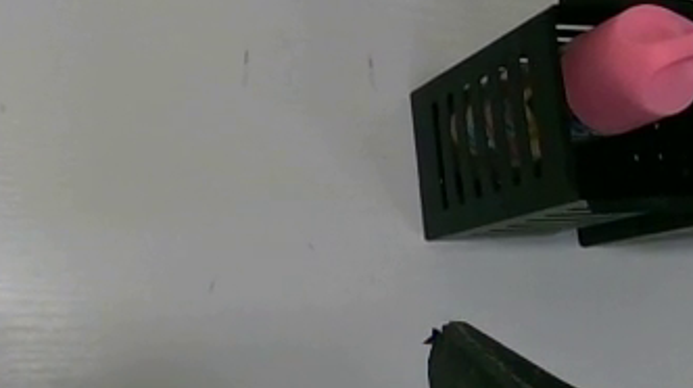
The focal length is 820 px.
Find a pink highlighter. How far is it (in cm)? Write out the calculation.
Position in the image: (637, 71)
Edge pixels: (611, 17), (662, 117)
Span in the image = √((662 − 611)² + (117 − 17)²) = 112 px
Actual span ≈ 4.0 cm
Depth = focal length × actual span ÷ span in the image = 820 × 4.0 ÷ 112 = 29.3 cm
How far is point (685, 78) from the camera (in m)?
0.287
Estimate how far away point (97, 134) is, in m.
0.349
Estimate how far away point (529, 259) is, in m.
0.409
